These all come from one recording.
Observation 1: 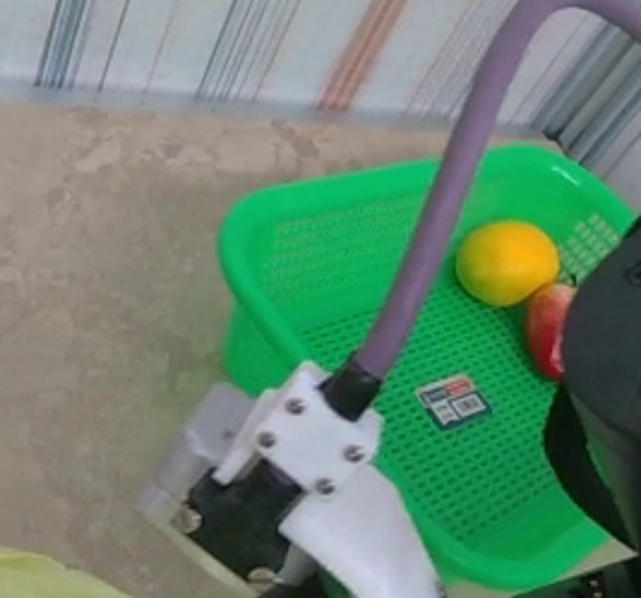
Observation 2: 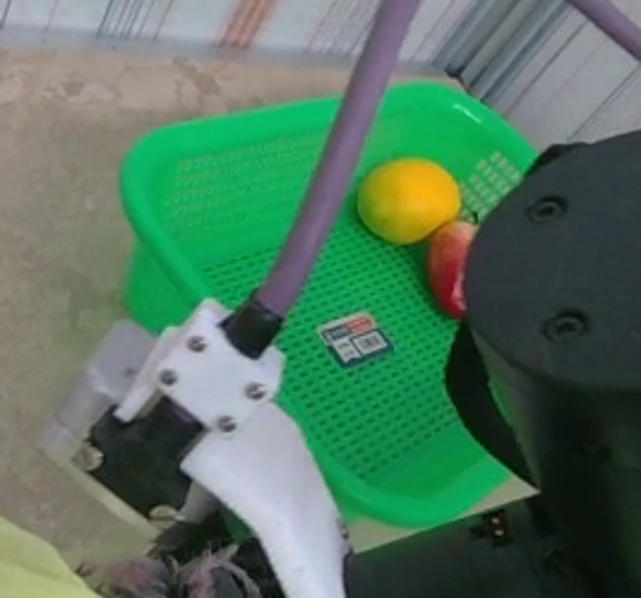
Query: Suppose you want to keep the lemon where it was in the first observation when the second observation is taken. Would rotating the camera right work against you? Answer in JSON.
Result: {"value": "yes"}
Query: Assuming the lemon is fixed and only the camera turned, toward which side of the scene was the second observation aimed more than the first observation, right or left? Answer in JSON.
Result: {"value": "right"}
